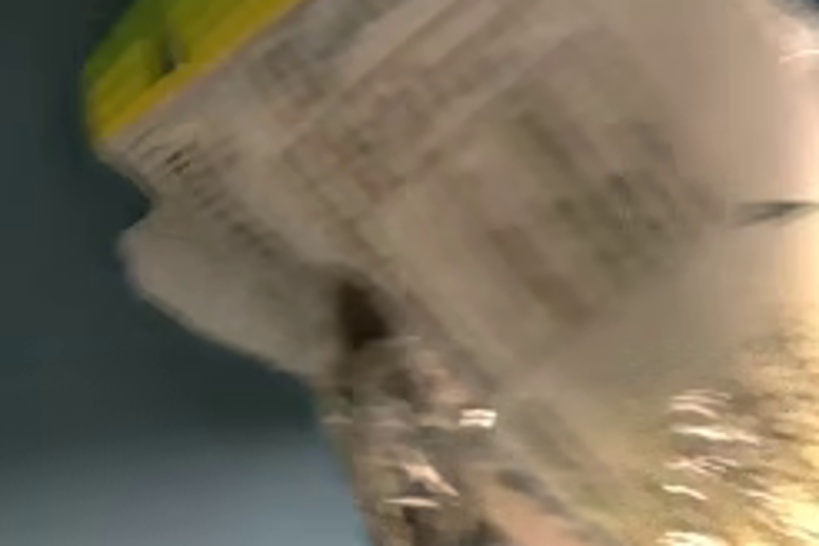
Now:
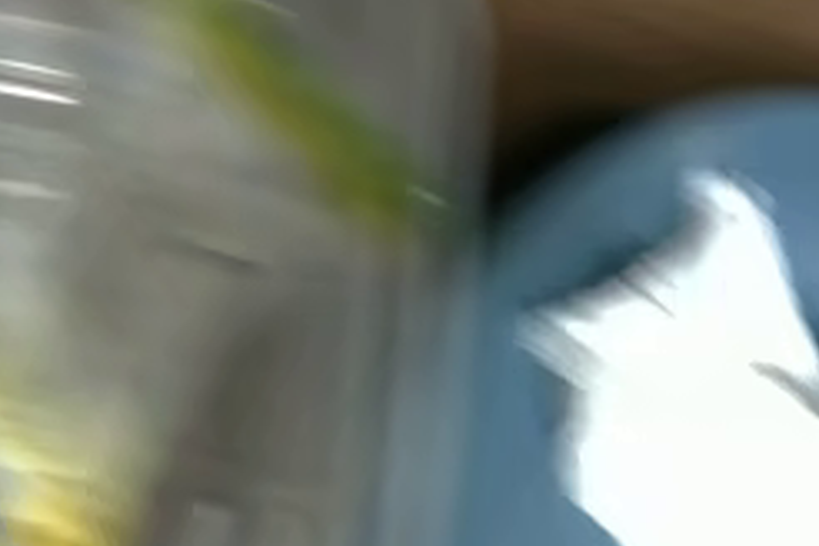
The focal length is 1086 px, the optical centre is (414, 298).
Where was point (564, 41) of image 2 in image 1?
out of view
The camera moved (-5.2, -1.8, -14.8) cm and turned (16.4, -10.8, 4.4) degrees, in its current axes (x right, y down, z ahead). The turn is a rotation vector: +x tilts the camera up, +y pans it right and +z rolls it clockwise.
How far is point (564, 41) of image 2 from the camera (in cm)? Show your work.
In image 1: out of view, so can't triangulate
Depth by eye ≈ 26.5 cm
